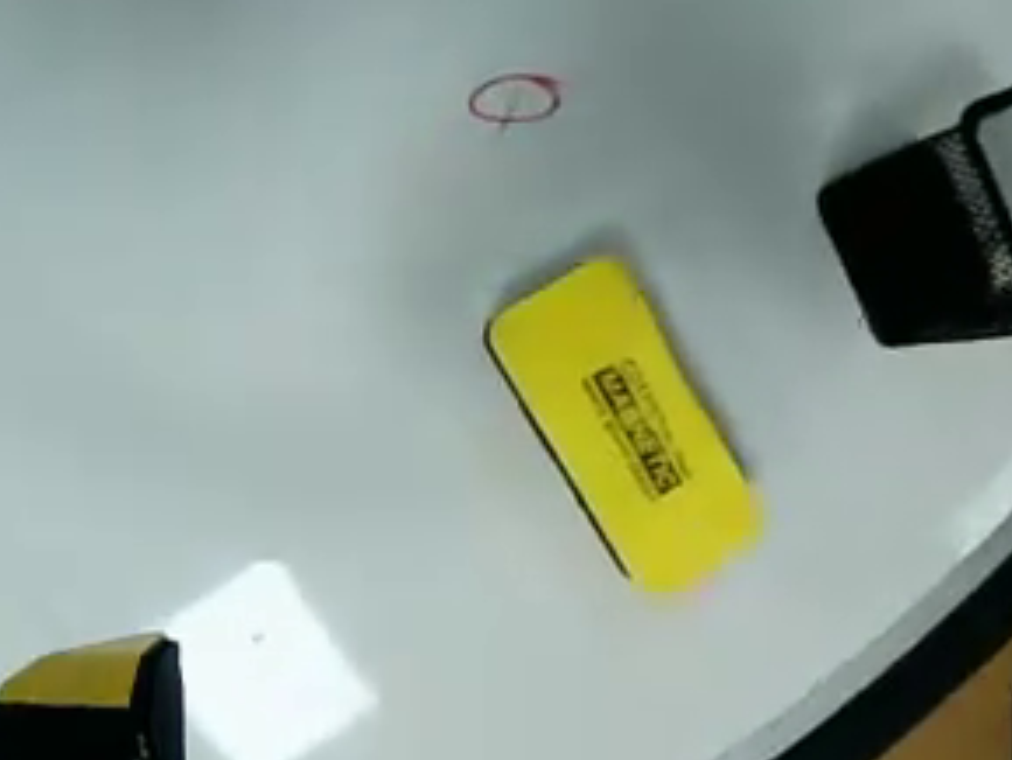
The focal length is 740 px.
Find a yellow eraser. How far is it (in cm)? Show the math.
Pixel: (586, 355)
Edges: (547, 288), (711, 570)
Size in pixels = sqrt((711 - 547)^2 + (570 - 288)^2) = 326 px
Actual size: about 10.7 cm
Depth = focal length * actual size / size in pixels = 740 * 10.7 / 326 = 24.3 cm
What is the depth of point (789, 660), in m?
0.272
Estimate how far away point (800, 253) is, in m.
0.282
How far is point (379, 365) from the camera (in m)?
0.243
